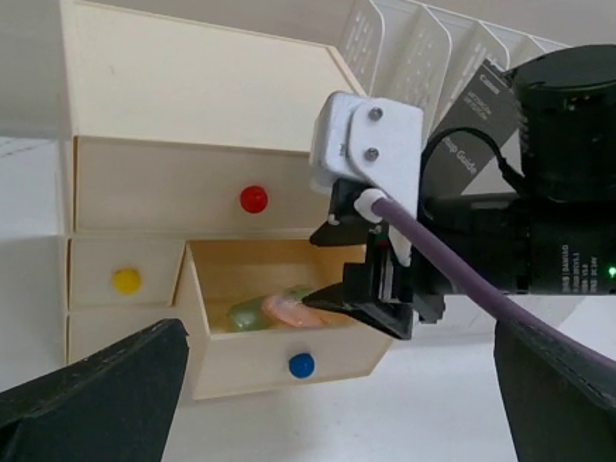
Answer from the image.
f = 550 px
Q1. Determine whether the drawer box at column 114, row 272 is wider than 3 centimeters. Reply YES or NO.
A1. YES

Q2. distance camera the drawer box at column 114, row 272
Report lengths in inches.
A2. 15.3 inches

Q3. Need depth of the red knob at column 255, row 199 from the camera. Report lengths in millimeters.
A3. 378 millimeters

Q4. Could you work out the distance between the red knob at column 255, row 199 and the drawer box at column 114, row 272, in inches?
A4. 4.5 inches

